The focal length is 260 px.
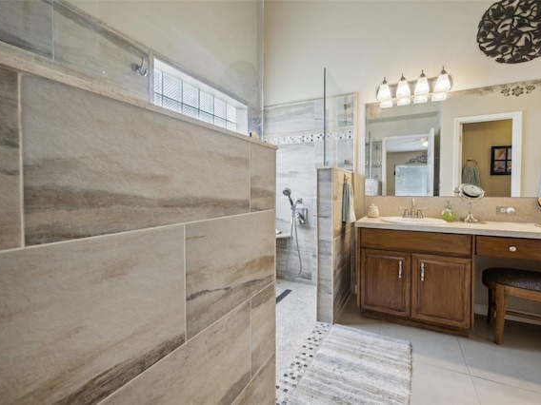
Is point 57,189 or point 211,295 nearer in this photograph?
point 57,189

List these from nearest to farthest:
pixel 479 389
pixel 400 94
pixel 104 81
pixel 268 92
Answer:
1. pixel 104 81
2. pixel 479 389
3. pixel 400 94
4. pixel 268 92

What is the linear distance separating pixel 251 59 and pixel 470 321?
228 cm

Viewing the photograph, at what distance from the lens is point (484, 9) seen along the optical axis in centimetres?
221

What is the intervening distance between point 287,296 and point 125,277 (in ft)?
8.31

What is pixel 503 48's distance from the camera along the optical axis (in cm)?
217

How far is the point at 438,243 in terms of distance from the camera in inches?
76.4

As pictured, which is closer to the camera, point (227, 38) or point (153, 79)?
point (153, 79)

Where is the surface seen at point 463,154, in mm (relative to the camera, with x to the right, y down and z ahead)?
(1757, -437, 2315)

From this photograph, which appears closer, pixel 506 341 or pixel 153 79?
pixel 153 79

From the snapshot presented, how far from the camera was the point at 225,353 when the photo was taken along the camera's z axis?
685mm

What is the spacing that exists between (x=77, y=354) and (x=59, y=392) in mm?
48

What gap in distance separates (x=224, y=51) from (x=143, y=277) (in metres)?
0.88

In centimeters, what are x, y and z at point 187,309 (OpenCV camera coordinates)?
(-18, 23, 57)

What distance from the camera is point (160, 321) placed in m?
0.50

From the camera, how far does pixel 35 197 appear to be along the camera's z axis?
0.33m

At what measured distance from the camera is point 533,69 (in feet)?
6.88

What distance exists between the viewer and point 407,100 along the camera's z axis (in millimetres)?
2507

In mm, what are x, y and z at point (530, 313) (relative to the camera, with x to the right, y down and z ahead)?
(2173, 925, 2109)

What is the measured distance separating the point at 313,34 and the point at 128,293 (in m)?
3.29

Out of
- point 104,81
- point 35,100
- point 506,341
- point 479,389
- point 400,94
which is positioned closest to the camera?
point 35,100

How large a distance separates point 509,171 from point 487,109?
22.5 inches

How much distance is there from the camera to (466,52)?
2286 millimetres
